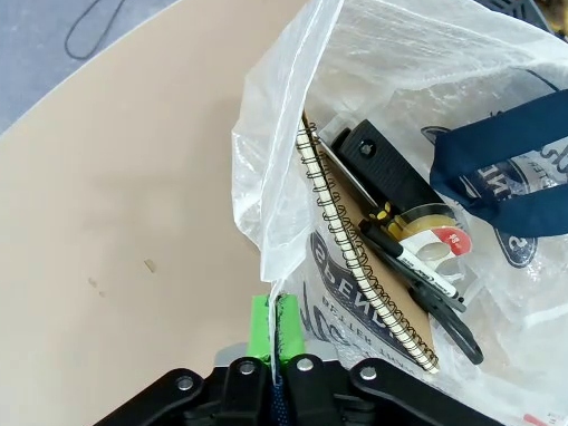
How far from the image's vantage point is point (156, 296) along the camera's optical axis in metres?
0.344

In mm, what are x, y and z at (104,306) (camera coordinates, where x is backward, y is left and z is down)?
(-339, 164, 85)

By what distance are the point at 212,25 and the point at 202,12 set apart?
16 millimetres

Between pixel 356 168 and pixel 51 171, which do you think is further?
pixel 51 171

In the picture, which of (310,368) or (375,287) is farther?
(375,287)

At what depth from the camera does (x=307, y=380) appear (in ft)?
0.319

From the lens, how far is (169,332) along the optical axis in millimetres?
347

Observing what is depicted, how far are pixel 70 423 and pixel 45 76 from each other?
114.4cm

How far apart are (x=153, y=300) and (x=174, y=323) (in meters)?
0.029

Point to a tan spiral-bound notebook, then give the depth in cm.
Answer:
(357, 243), 19.7 cm

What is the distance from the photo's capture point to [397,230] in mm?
270

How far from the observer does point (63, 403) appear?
33.9 cm

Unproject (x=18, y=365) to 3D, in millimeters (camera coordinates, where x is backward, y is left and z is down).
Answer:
(-330, 273, 155)

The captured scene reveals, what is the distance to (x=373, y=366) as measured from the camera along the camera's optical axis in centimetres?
10.3

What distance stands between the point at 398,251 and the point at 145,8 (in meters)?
1.212

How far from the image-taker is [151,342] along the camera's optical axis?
34.6 cm

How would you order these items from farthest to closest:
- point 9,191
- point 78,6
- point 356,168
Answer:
point 78,6 → point 9,191 → point 356,168

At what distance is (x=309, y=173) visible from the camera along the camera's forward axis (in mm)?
181
